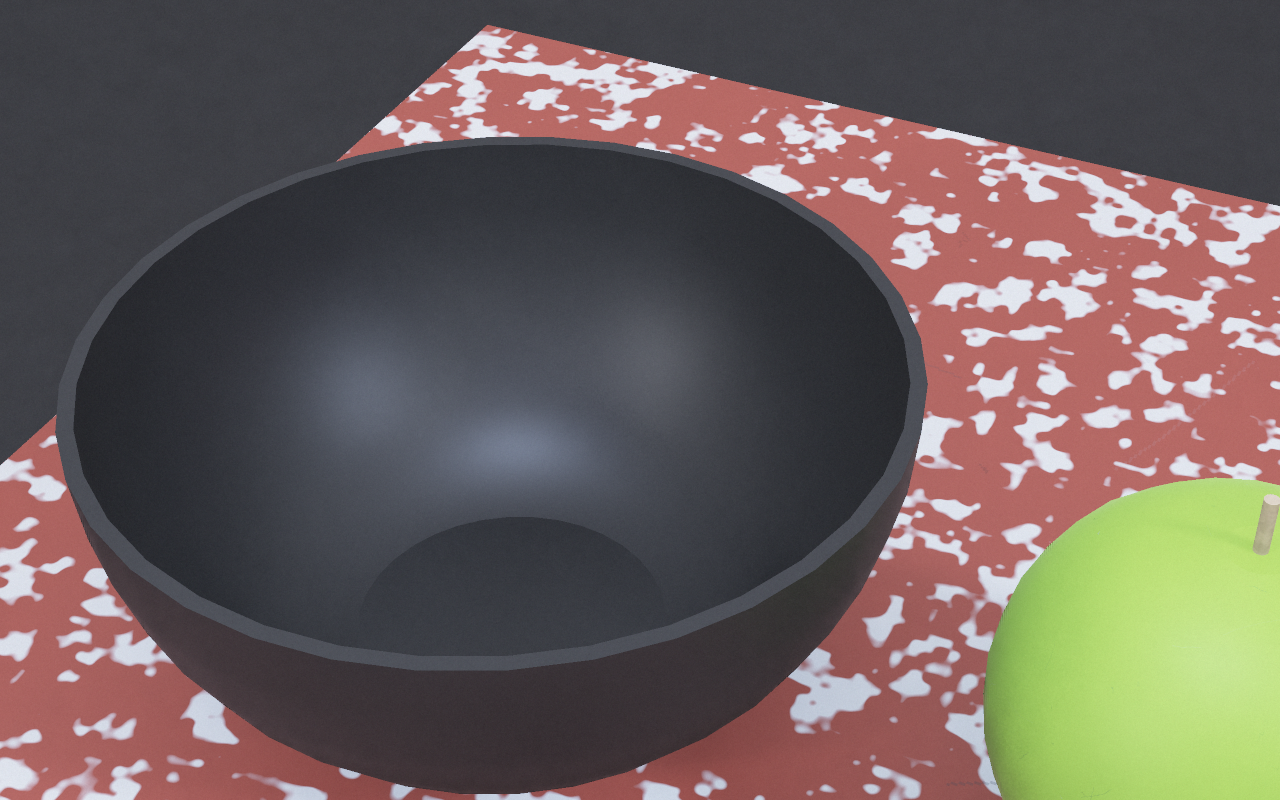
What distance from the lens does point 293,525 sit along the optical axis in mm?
421

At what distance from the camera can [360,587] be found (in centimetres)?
41.8

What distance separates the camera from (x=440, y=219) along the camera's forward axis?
436mm

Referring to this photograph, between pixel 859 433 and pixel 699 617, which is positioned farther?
pixel 859 433

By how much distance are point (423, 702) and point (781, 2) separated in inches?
92.41

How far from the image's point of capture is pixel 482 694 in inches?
12.49

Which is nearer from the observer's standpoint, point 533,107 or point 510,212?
point 510,212

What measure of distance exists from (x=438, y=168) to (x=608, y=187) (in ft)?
0.11

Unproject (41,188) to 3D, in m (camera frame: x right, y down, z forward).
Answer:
(-0.644, -0.227, 2.283)

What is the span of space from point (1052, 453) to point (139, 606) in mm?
205

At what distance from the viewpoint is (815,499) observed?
40.5cm

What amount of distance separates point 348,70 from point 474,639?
2.13 m

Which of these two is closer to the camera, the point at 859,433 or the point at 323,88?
the point at 859,433

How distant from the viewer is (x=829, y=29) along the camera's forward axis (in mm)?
2541

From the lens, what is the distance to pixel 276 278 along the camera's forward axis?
42.4 cm

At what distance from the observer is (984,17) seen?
256.0 centimetres

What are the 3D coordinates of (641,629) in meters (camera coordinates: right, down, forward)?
(0.000, 0.044, 0.409)
